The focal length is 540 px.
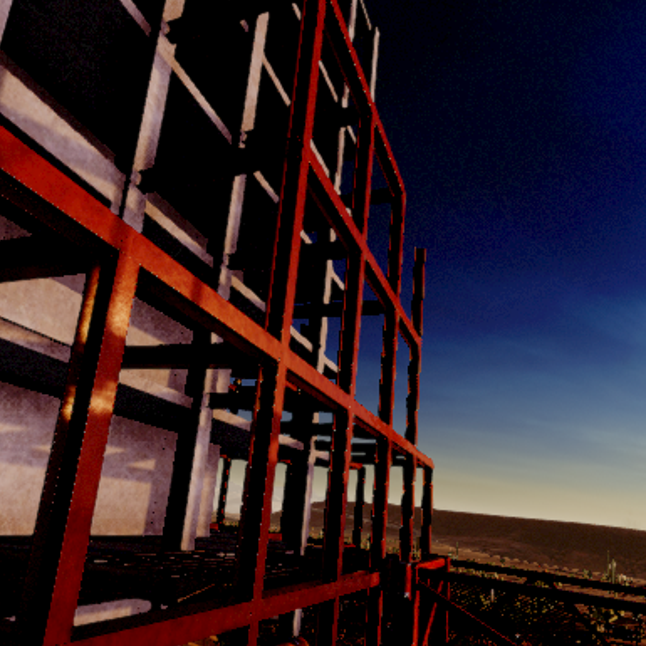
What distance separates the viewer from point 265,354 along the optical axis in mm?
9006

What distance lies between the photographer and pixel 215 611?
658 cm

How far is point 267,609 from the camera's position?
7992mm

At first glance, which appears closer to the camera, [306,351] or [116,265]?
[116,265]

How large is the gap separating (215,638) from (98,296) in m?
18.7

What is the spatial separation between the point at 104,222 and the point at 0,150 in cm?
119

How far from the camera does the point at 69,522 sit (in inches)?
173

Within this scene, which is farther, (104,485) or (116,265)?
(104,485)

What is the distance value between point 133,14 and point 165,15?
89 centimetres

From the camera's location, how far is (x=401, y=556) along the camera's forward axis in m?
18.4

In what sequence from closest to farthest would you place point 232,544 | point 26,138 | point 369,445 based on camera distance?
point 26,138 < point 232,544 < point 369,445

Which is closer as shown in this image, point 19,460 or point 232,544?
point 19,460

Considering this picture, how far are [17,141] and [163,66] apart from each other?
382 inches

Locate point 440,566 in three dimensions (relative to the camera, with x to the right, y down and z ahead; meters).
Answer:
(1.46, 3.10, 6.82)

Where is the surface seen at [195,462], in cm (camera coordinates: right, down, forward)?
(-324, 356, 1306)

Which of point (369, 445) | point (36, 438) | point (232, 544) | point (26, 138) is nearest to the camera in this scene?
point (26, 138)

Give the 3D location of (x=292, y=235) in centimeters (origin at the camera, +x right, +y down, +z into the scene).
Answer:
(-57, -148, 954)

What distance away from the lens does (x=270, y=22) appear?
72.2ft

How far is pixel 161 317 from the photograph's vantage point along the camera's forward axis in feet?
61.4

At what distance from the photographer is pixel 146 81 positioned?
40.0 feet

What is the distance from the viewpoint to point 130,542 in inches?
567

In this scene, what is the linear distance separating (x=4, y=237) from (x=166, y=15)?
6.61m

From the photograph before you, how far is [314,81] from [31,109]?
526 cm
